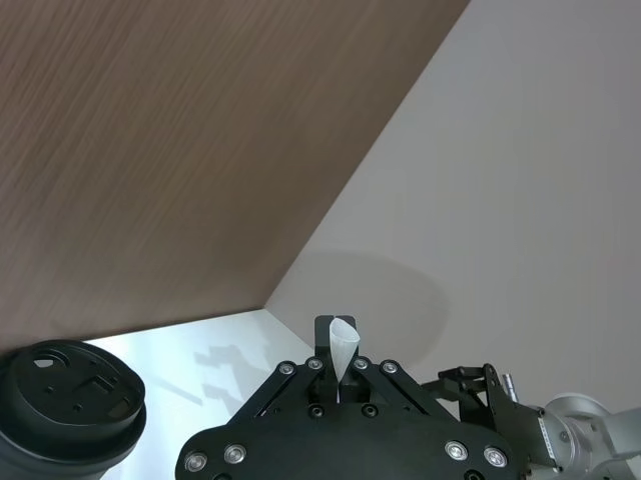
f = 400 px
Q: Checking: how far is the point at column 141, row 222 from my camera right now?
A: Approx. 39.0 centimeters.
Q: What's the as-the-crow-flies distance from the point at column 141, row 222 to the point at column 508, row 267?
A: Approx. 58.3 centimeters.
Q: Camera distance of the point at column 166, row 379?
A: Approx. 44.7 centimeters.
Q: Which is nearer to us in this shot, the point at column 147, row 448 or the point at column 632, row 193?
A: The point at column 147, row 448.
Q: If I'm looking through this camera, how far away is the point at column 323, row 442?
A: Approx. 12.2 centimeters.
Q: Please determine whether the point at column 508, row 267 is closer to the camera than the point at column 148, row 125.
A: No.
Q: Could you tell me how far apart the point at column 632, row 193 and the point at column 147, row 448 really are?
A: Approx. 74.3 centimeters.
